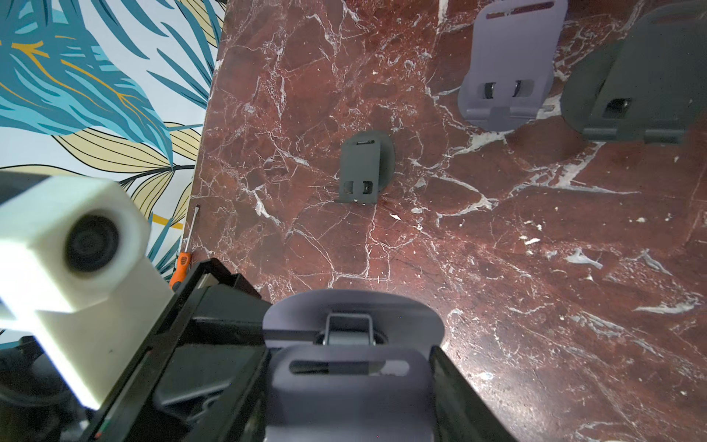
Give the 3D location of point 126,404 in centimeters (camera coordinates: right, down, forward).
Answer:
(-8.6, 6.8, 9.7)

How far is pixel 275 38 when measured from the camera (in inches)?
17.54

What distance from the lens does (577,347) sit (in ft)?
0.747

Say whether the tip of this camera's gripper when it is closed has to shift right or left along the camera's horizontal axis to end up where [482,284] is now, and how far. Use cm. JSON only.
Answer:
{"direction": "right", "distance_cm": 14.5}

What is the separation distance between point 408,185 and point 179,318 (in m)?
0.262

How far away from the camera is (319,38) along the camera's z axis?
1.298 ft

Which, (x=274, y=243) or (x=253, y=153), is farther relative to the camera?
(x=253, y=153)

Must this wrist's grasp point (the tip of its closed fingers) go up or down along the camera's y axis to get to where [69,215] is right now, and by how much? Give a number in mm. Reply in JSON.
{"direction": "up", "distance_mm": 51}

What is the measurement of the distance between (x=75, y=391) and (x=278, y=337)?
7.7cm

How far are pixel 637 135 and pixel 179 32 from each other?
742 mm

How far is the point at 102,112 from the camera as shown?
1.512ft

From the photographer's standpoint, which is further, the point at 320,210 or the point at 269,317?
the point at 320,210

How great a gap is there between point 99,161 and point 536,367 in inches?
29.04

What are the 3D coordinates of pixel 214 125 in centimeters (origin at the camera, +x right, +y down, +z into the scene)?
(-28.0, -18.0, 52.4)

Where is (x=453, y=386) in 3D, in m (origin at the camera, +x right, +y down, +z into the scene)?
(0.032, 0.047, 0.074)

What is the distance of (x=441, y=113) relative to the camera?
0.298 m

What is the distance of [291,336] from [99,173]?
0.599 m

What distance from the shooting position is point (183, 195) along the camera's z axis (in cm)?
62.1

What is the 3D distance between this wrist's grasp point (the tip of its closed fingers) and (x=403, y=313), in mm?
27

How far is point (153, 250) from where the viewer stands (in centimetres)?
59.6

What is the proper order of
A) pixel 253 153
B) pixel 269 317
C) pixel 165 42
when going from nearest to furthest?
1. pixel 269 317
2. pixel 253 153
3. pixel 165 42

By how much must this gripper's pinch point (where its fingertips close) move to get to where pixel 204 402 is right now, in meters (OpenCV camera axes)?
(-0.058, 0.019, 0.005)

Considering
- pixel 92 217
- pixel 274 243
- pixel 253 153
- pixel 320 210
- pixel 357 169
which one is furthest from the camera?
pixel 253 153

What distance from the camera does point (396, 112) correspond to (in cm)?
32.6

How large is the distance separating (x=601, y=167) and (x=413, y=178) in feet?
0.563

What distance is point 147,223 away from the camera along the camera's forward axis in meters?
0.097

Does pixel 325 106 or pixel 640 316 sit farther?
pixel 325 106
